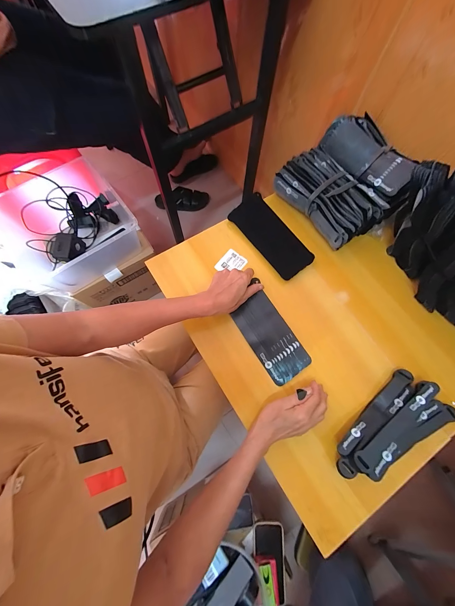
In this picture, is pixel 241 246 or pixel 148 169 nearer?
pixel 241 246

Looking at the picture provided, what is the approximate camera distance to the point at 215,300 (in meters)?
0.398

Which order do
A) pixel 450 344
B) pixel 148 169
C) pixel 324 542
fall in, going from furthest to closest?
pixel 148 169, pixel 450 344, pixel 324 542

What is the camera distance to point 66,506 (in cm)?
17.7

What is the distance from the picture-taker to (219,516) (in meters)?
0.314

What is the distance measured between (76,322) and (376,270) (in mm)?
566

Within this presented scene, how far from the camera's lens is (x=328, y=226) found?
464 millimetres

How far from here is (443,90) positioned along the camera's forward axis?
0.423m

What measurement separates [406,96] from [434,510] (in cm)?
120.4

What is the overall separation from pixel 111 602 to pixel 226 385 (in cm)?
27.4

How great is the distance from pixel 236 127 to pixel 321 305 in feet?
3.635

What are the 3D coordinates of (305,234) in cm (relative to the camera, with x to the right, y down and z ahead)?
(17.3, -15.1, 50.9)

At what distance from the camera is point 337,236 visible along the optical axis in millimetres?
452

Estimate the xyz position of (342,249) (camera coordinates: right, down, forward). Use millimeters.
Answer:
(255, -118, 512)

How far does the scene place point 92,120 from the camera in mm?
641

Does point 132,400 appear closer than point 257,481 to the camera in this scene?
Yes

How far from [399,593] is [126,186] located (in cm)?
201.0

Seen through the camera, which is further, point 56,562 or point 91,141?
point 91,141

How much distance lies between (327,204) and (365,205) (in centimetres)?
7.0

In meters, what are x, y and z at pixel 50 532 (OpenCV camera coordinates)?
(-0.123, 0.159, 0.159)

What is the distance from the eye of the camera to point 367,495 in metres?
0.376

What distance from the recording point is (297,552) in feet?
2.395

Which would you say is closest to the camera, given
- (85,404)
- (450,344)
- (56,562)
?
(56,562)
